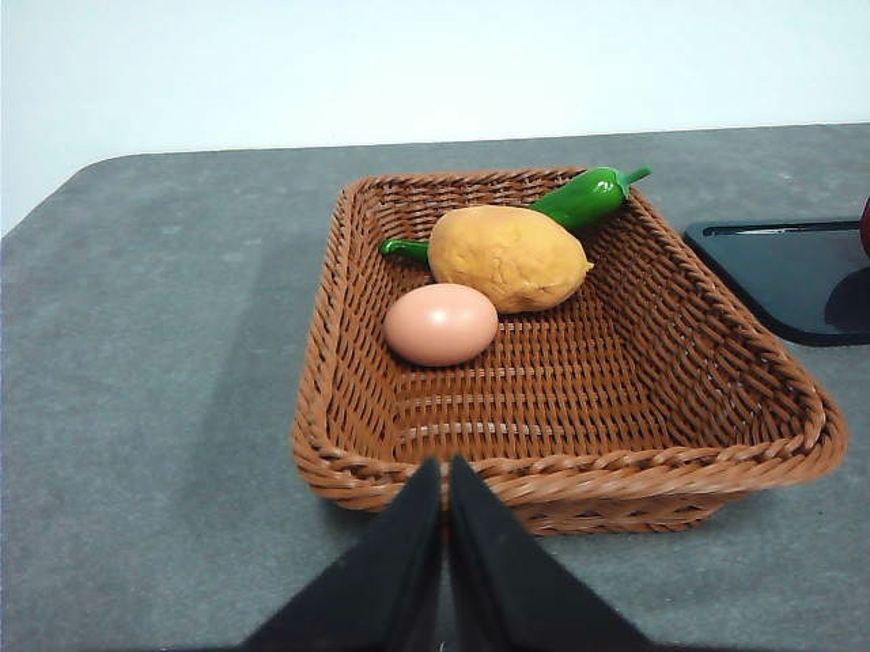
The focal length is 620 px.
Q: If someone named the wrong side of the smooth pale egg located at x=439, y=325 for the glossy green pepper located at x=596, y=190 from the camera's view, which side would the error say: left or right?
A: left
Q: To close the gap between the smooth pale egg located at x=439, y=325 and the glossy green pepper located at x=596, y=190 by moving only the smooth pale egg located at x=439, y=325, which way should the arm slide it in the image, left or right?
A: right
